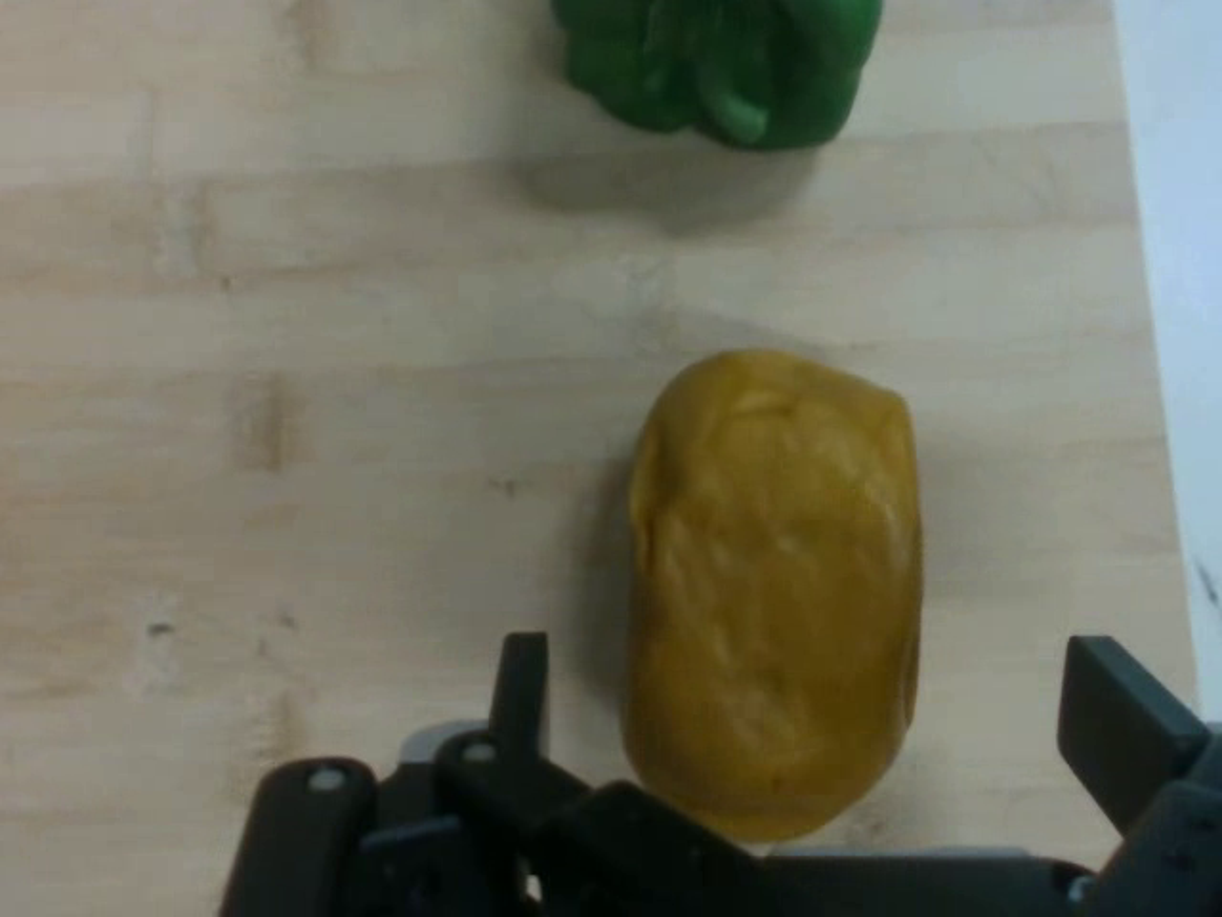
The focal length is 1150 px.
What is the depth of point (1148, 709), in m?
0.14
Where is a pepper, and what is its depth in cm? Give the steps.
Location: (724, 60)
Endpoints: (566, 75), (860, 75)
Size in pixels = 860 - 566 = 294 px
Physical size ~ 6.5 cm
Depth = focal length * physical size / size in pixels = 1150 * 6.5 / 294 = 25.4 cm
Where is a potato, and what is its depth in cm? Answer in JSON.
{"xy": [774, 583], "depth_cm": 20.0}
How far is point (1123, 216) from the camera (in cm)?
25.9
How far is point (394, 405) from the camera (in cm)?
25.9
